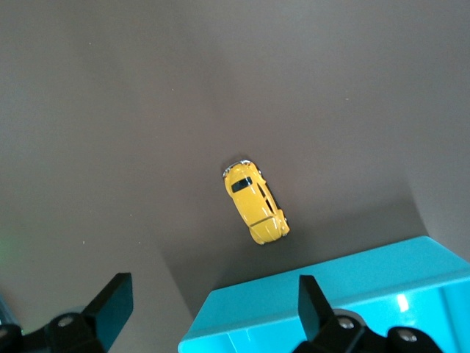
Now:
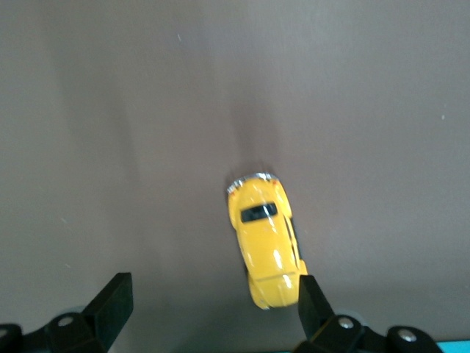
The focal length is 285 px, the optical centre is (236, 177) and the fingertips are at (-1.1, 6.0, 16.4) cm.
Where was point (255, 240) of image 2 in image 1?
[244, 201]
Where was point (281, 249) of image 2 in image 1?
[261, 204]
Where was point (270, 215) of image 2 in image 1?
[250, 184]
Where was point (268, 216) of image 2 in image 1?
[249, 185]
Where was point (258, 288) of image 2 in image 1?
[254, 232]
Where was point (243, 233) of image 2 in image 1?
[236, 198]
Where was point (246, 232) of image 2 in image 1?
[237, 198]
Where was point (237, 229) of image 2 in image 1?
[232, 197]
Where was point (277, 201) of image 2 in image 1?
[252, 175]
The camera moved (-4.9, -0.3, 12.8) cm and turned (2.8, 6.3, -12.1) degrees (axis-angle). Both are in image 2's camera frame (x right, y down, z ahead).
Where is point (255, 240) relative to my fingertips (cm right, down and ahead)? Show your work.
In image 1: (244, 201)
Lens distortion: small
Without the rotation = (244, 201) rotated by (-2.8, -6.3, 12.1) degrees = (206, 213)
Disparity in x = 206 - 255 = -49 px
Pixels from centre = 206 - 236 = -30 px
Depth = (focal length * move right - pixels from centre * move ahead) / disparity = (285 * (-4.9) - (-30) * 12.8) / (-49) = (-1396.5 - (-384)) / (-49) = -1012.5 / (-49) = 20.7 cm
Right of the camera = (x - centre x) * depth / focal length = (255 - 236) * 20.7 / 285 = 1.4 cm
Down from the camera = (y - centre y) * depth / focal length = (240 - 177) * 20.7 / 285 = 4.6 cm
Offset = (right, down, depth) - fingertips = (1.4, 4.6, 20.7) - (-1.1, 6.0, 16.4) = (2.5, -1.4, 4.3) cm
Between the fingers? no
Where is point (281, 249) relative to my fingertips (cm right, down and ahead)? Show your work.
In image 1: (261, 204)
Lens distortion: small
Without the rotation = (261, 204) rotated by (-2.8, -6.3, 12.1) degrees = (222, 219)
Disparity in x = 222 - 281 = -59 px
Pixels from centre = 222 - 236 = -14 px
Depth = (focal length * move right - pixels from centre * move ahead) / disparity = (285 * (-4.9) - (-14) * 12.8) / (-59) = (-1396.5 - (-179.2)) / (-59) = -1217.3 / (-59) = 20.6 cm
Right of the camera = (x - centre x) * depth / focal length = (281 - 236) * 20.6 / 285 = 3.3 cm
Down from the camera = (y - centre y) * depth / focal length = (249 - 177) * 20.6 / 285 = 5.2 cm
Offset = (right, down, depth) - fingertips = (3.3, 5.2, 20.6) - (-1.1, 6.0, 16.4) = (4.4, -0.8, 4.2) cm
Between the fingers? no
